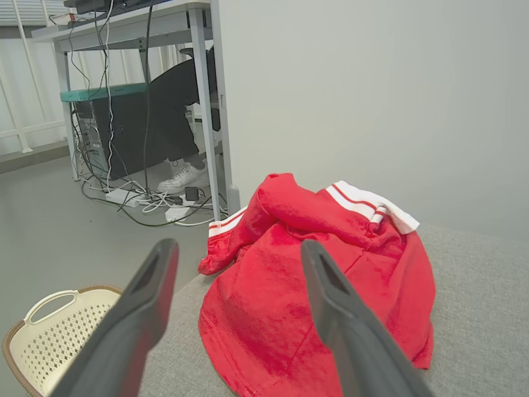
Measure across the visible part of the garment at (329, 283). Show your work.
Real size ≈ 23.4 cm
Edge pixels: (211, 360), (418, 226)
Size in pixels = √((418 − 211)² + (360 − 226)²) = 247 px
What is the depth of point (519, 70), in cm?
53.1
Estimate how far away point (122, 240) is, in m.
1.345
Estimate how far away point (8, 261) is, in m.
1.295
